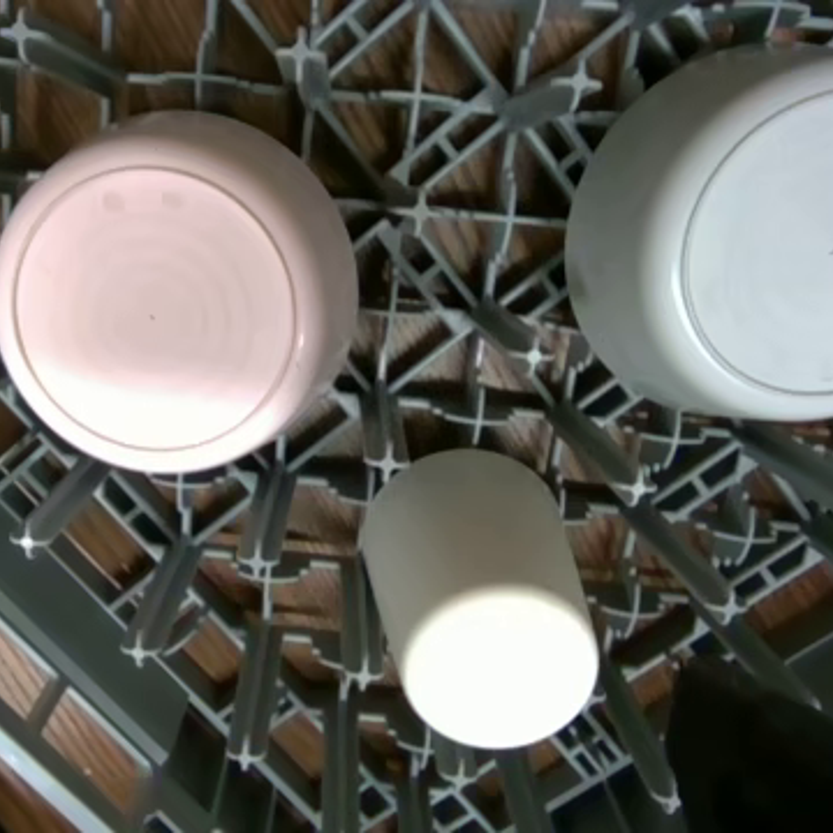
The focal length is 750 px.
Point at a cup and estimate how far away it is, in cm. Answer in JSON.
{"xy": [174, 267], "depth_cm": 20.6}
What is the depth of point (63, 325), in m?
0.212
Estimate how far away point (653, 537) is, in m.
0.278
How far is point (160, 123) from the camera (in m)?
0.211
